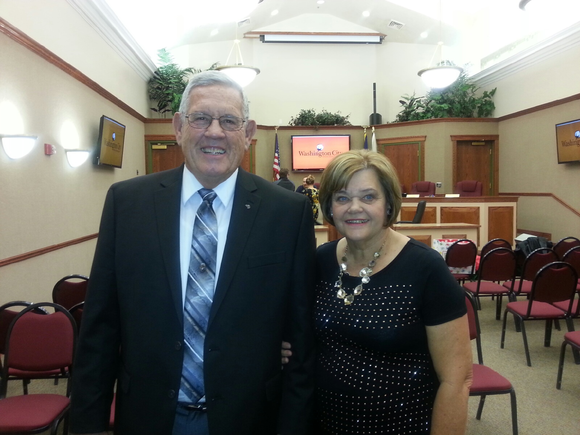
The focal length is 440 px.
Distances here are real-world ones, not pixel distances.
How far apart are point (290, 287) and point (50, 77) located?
482cm

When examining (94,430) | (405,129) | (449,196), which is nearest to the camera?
(94,430)

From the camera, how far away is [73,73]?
5.50 meters

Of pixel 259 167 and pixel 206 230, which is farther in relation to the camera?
pixel 259 167

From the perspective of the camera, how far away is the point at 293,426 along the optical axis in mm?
1312

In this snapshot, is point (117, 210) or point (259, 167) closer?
point (117, 210)

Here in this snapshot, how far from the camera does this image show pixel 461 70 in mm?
9273

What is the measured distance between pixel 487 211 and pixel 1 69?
8068 millimetres

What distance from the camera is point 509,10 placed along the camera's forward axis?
33.1ft

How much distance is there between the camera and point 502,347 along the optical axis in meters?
4.07

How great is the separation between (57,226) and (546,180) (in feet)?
29.7

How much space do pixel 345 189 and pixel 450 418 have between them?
32.3 inches

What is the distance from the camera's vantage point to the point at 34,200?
4539 mm

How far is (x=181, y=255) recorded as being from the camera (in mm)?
1280

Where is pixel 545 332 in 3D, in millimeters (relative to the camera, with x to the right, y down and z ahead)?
(2565, 1158, 4383)

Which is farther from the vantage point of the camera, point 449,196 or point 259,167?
point 259,167

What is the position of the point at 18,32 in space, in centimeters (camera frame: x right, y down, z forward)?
(-256, -175, 411)

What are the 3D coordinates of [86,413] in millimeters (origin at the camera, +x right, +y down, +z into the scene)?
(-590, 568, 1266)

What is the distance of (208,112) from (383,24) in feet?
40.6

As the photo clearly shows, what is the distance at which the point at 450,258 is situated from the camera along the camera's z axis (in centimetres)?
484

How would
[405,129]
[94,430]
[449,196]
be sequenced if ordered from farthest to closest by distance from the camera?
[405,129] > [449,196] > [94,430]

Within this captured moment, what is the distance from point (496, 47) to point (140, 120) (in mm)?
8738

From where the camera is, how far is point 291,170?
473 inches
